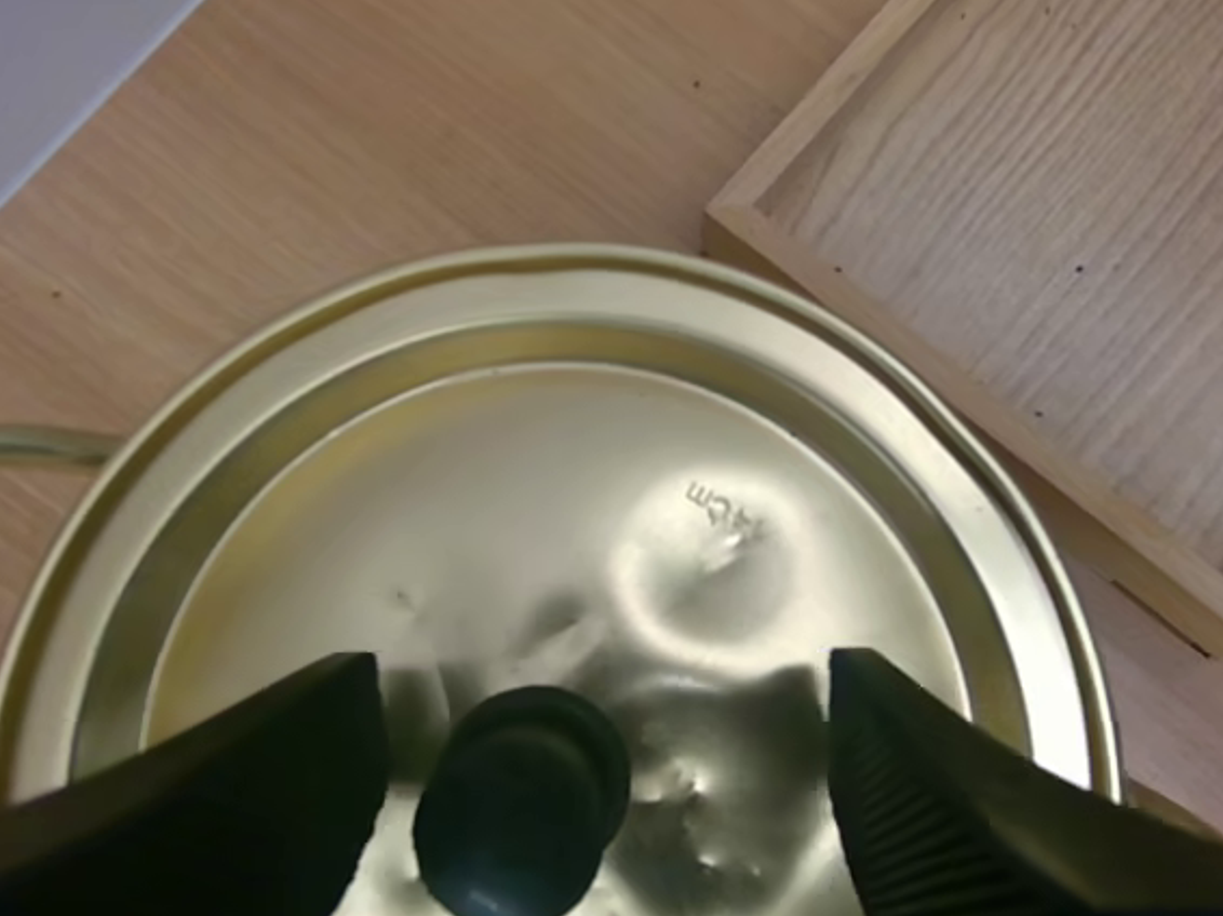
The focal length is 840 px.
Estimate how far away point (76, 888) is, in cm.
6.4
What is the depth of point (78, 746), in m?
0.13
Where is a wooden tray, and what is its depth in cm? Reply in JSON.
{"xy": [1074, 182], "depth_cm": 20.7}
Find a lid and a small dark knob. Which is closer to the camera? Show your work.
Lid: pixel (619, 478), depth ≈ 13.6 cm
Small dark knob: pixel (528, 793), depth ≈ 10.0 cm
Depths: 10.0 < 13.6
Answer: small dark knob
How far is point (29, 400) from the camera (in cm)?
20.6
